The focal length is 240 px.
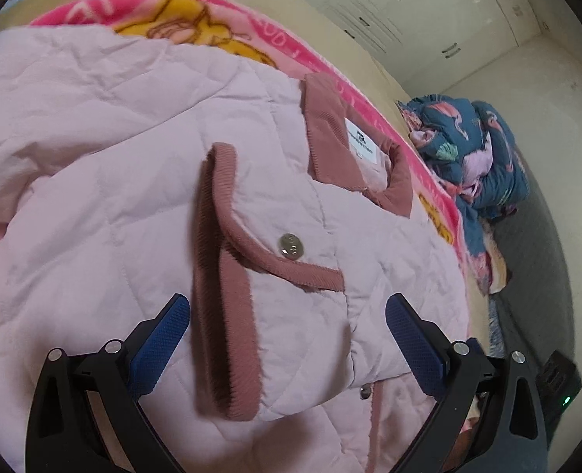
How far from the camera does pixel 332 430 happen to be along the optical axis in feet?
0.447

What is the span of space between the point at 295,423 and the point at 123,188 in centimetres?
17.5

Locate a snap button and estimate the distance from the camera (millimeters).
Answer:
(291, 246), 127 millimeters

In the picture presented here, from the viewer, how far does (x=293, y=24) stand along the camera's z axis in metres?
0.500

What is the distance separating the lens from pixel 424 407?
22.1cm

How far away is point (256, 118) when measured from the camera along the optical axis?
0.185 m

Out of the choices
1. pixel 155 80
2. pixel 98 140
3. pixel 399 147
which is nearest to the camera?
pixel 98 140

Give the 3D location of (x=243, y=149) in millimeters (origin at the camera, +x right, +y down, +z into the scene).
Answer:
(-36, -65, 169)

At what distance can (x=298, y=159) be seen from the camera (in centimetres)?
21.0

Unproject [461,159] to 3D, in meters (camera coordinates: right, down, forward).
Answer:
(0.636, -0.279, 0.694)

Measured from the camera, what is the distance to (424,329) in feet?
0.249

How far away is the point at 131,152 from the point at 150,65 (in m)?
0.088

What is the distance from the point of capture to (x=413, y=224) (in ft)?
0.846

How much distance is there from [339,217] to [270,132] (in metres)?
0.096

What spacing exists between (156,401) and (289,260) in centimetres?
10.2

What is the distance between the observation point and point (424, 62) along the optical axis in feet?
5.579

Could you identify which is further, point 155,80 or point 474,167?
point 474,167

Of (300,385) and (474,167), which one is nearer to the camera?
(300,385)
